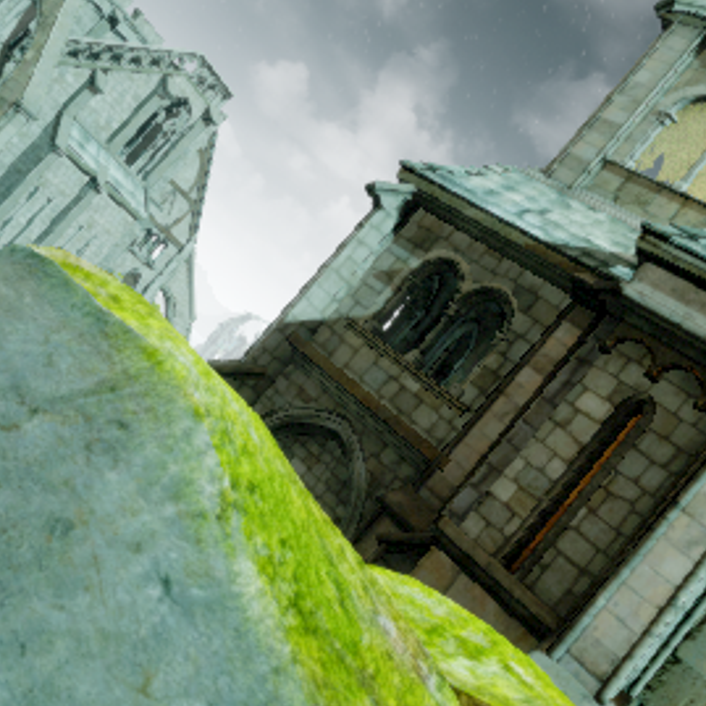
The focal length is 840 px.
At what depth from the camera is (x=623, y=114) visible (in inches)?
599

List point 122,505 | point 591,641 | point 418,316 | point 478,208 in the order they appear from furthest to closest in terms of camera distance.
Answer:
1. point 418,316
2. point 478,208
3. point 591,641
4. point 122,505

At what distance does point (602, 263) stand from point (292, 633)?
11.9 metres

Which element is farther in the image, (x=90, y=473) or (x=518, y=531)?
(x=518, y=531)

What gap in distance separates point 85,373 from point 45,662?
69 centimetres

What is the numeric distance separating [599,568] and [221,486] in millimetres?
8372

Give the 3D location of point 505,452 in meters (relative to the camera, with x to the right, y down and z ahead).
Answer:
(1.79, 1.14, 11.04)

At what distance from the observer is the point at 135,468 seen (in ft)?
6.71

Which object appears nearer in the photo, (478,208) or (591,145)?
(478,208)

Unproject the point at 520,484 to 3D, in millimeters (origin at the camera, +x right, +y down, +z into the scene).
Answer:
(1838, 1420, 10358)

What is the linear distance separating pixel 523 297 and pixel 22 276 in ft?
38.6

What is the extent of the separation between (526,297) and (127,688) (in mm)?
12192

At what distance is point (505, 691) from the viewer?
411cm

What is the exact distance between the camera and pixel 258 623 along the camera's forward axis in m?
1.97

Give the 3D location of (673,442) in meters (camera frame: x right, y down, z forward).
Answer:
(3.39, 0.87, 9.99)

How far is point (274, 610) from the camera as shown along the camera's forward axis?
80.0 inches

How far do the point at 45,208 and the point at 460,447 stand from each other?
96.4ft

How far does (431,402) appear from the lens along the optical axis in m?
13.4

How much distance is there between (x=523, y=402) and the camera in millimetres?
12729

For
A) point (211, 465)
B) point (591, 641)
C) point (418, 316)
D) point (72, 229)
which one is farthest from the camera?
point (72, 229)

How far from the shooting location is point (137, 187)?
40.1 meters

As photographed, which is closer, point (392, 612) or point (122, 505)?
point (122, 505)

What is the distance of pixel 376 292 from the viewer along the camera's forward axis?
14486 mm
